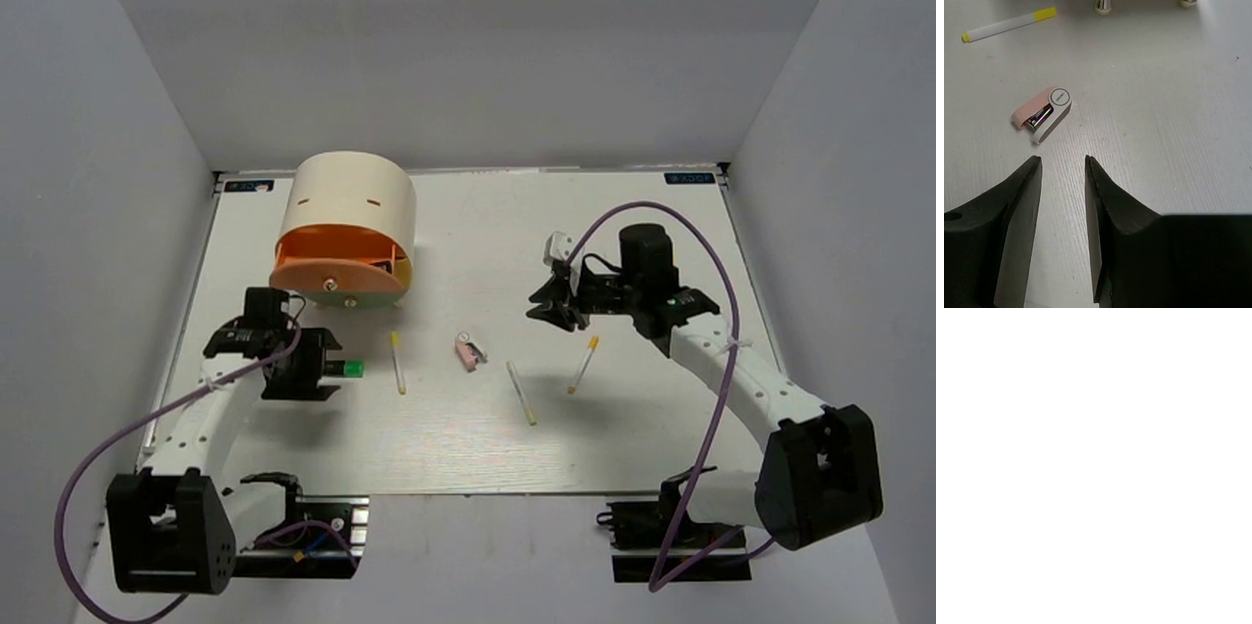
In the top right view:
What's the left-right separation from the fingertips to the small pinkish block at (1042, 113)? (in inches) left: 1.2 in
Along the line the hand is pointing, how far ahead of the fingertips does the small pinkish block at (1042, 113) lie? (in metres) 0.137 m
